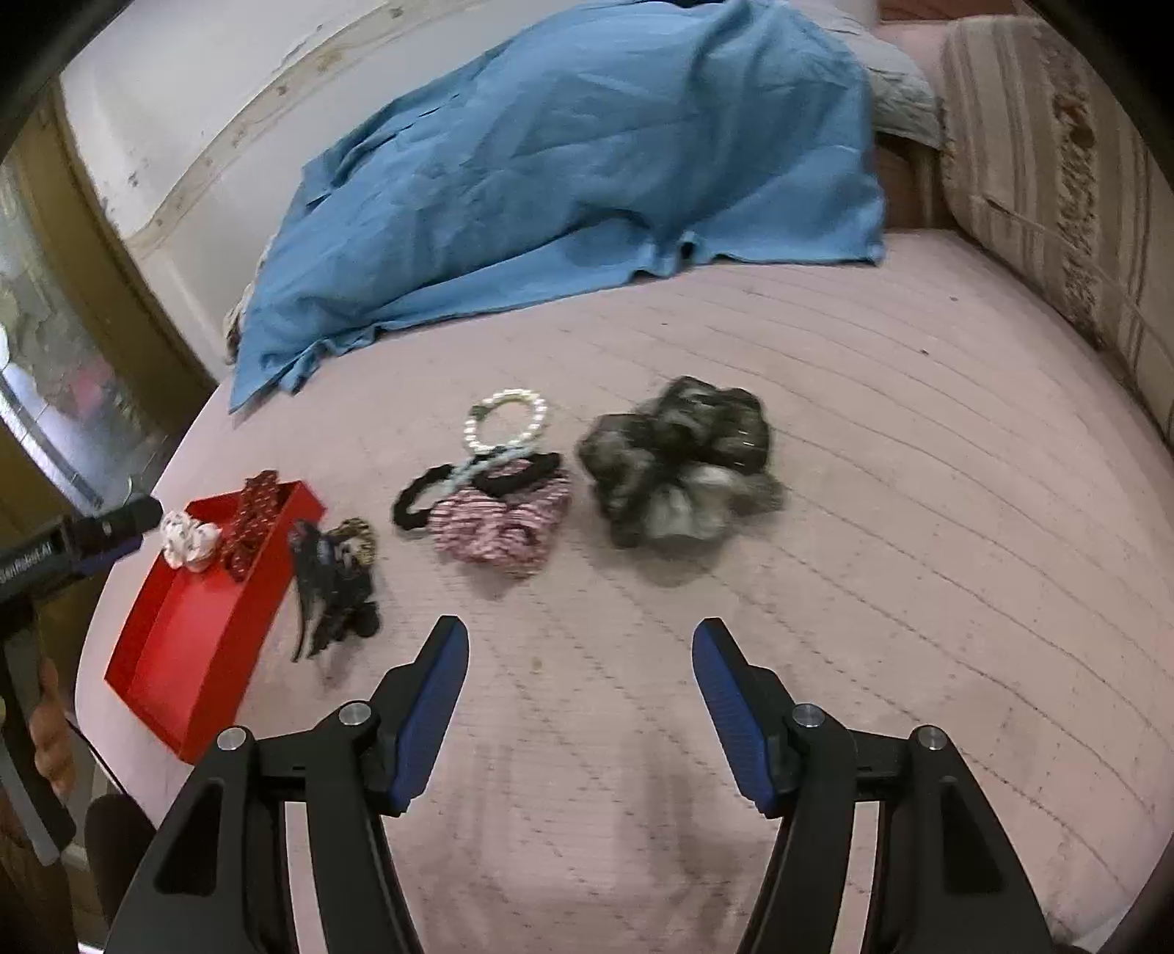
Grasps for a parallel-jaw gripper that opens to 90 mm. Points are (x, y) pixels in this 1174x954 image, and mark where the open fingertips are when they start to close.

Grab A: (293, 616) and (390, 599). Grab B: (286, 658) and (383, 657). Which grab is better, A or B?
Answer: A

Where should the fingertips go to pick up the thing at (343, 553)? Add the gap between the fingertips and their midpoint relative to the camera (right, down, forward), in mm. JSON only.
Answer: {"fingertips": [[298, 613], [387, 575]], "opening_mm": 78, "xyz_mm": [-150, 56, 248]}

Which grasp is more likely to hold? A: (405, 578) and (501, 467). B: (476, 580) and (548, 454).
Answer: B

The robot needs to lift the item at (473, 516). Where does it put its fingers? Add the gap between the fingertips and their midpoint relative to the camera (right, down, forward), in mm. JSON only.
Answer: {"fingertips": [[479, 580], [575, 458]], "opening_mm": 90, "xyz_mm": [-27, 5, 245]}

